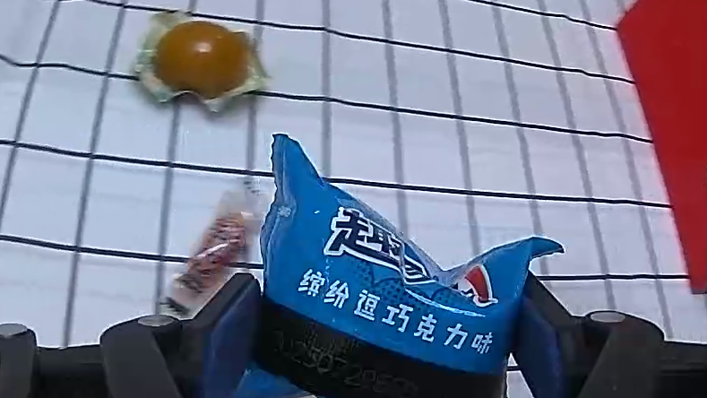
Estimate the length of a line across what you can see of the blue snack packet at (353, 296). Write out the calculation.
True size ≈ 5.1 cm
Endpoints: (264, 270), (512, 343)
Size in the image = √((512 - 264)² + (343 - 270)²) = 259 px
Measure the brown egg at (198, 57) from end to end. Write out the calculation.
True size ≈ 4.7 cm
Endpoints: (156, 45), (248, 72)
Size in the image = √((248 - 156)² + (72 - 45)²) = 96 px
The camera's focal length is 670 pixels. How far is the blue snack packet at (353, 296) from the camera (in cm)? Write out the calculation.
Depth = focal length × true size / size in the image = 670 × 5.1 / 259 = 13.2 cm
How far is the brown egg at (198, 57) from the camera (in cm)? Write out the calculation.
Depth = focal length × true size / size in the image = 670 × 4.7 / 96 = 32.8 cm
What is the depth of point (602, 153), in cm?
38.9
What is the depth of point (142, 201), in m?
0.286
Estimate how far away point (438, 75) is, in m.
0.381
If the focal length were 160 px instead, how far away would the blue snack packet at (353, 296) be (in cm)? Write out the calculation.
Depth = focal length × true size / size in the image = 160 × 5.1 / 259 = 3.2 cm
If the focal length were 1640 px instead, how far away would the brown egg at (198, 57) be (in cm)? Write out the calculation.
Depth = focal length × true size / size in the image = 1640 × 4.7 / 96 = 80.3 cm
